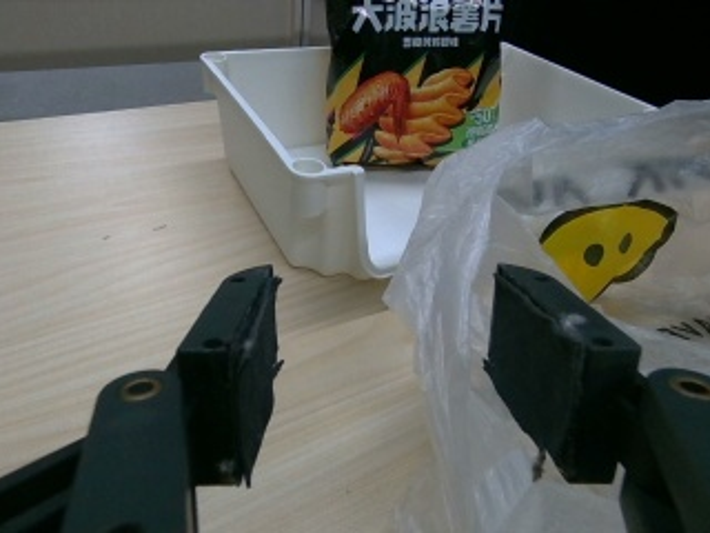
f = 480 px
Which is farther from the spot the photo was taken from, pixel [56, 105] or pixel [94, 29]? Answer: Pixel [56, 105]
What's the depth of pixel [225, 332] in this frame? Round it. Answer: 8 centimeters
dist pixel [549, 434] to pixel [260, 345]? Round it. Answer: 5 centimeters
